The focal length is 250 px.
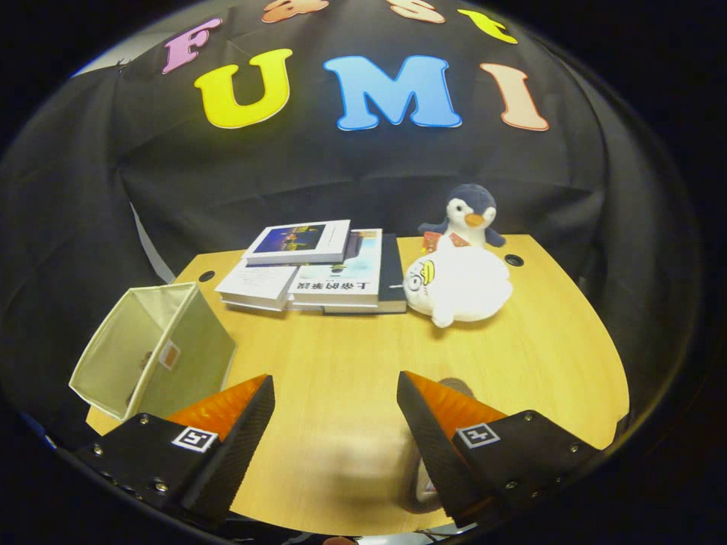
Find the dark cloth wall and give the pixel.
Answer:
[72,227]

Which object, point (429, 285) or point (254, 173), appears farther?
point (254, 173)

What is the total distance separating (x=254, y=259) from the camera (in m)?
0.516

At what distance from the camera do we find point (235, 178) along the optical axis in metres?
0.661

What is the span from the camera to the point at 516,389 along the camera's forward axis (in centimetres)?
29.3

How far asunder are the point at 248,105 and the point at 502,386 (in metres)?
0.959

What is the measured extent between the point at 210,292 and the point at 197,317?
11.98 inches

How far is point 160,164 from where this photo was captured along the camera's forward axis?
582 mm

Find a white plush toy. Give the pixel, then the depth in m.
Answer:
[462, 288], 0.381 m

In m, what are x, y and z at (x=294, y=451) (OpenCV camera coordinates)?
(-0.086, 0.286, 0.248)

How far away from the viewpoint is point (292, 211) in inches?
29.23

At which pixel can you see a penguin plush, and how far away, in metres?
(469, 216), 0.436 metres

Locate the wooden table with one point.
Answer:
(548,363)

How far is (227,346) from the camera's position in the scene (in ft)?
1.256

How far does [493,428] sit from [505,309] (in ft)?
1.426

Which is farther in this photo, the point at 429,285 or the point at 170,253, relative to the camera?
the point at 170,253

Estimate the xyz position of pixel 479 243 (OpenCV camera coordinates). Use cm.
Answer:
(23.8, -6.9, 46.6)

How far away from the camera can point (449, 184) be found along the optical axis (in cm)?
65.9

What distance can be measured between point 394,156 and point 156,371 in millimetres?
741

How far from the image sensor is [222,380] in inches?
13.36

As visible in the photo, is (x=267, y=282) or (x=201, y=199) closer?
(x=267, y=282)
